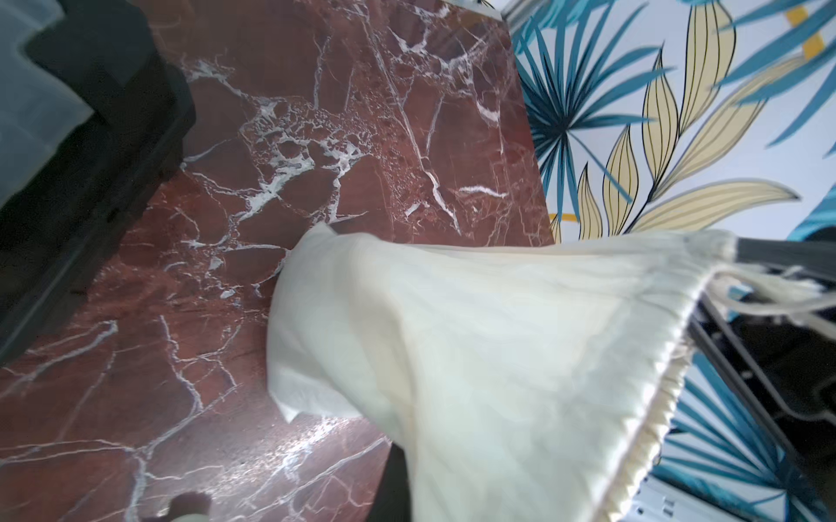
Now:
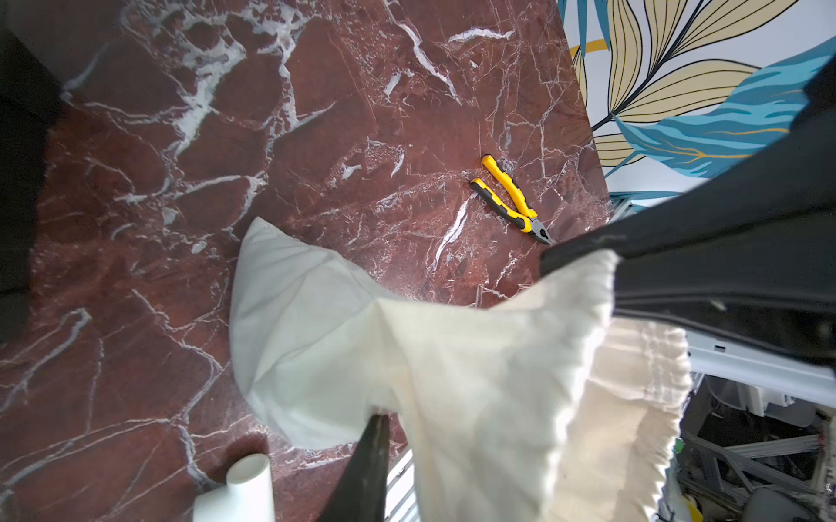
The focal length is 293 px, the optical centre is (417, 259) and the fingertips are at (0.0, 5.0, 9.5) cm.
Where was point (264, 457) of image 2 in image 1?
[206, 519]
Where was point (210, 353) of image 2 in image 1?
[199, 391]
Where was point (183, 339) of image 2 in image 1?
[181, 371]
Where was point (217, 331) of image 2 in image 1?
[213, 371]
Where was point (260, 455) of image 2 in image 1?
[202, 516]
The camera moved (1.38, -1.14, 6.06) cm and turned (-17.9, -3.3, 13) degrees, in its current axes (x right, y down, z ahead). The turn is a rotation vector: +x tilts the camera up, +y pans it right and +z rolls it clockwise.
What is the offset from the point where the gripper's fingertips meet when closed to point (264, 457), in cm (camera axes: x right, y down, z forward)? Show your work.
Match in image 1: (206, 519)
Lens distortion: small
Corrected for the turn = (206, 519) rotated by (17.9, 3.3, -13) degrees = (308, 411)
Disparity in y = 411 - 457 = -46 px
Pixels from centre = 411 - 259 = 152 px
Depth = (focal length × move down - pixels from centre × move ahead) / disparity = (293 × (-1.14) - 152 × 6.06) / (-46) = (-334.02 - 921.12) / (-46) = -1255.14 / (-46) = 27.3 cm
Right of the camera ≈ -14.2 cm
Down from the camera ≈ 17.3 cm
From the fingertips = (right, down, depth) - fingertips = (-14.2, 17.3, 27.3) - (0.0, 5.0, 9.5) = (-14.2, 12.3, 17.8) cm
Is that point where the fingertips would close? no
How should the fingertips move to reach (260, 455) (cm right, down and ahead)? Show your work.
Match in image 1: (202, 516)
Lens distortion: small
Corrected for the turn = (202, 516) rotated by (17.9, 3.3, -13) degrees = (304, 410)
Disparity in y = 410 - 455 = -45 px
Pixels from centre = 410 - 259 = 151 px
Depth = (focal length × move down - pixels from centre × move ahead) / disparity = (293 × (-1.14) - 151 × 6.06) / (-45) = (-334.02 - 915.06) / (-45) = -1249.08 / (-45) = 27.8 cm
Right of the camera ≈ -15.0 cm
Down from the camera ≈ 17.4 cm
From the fingertips = (right, down, depth) - fingertips = (-15.0, 17.4, 27.8) - (0.0, 5.0, 9.5) = (-15.0, 12.4, 18.3) cm
Is that point where the fingertips would close? no
